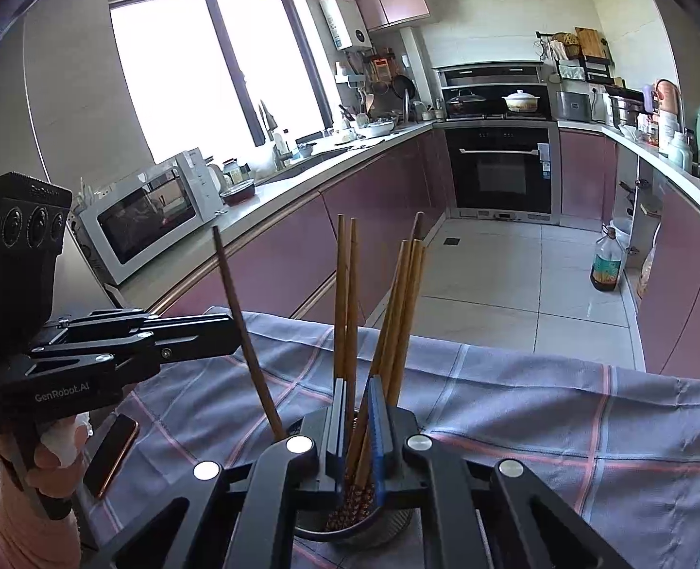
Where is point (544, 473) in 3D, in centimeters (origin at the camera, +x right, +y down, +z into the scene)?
(16.0, 14.9, 16.8)

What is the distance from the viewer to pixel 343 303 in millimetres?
159

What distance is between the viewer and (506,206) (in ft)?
6.634

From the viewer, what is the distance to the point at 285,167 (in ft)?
4.971

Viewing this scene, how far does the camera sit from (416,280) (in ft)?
0.477

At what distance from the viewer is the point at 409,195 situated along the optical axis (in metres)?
1.723

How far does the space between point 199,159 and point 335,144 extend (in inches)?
45.04

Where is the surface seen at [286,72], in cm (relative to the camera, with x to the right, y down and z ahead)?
(-45.6, -155.2, 173.1)

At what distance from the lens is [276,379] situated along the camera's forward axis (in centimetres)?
35.0

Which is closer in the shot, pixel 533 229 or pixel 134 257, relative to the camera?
pixel 134 257

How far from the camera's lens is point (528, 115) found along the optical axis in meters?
1.607

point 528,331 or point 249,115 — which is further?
point 249,115

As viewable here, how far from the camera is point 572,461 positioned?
163 mm

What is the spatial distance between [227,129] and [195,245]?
109.3 centimetres

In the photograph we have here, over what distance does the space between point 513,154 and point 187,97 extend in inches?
81.51

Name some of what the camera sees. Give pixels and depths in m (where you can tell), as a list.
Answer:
- dark chopstick (245, 337): 0.145 m
- microwave (148, 211): 0.704 m
- phone (111, 454)
- oven (503, 170): 1.867 m
- holder (391, 524): 0.155 m

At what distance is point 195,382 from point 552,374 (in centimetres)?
45.6

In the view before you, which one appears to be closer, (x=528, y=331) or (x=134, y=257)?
(x=134, y=257)
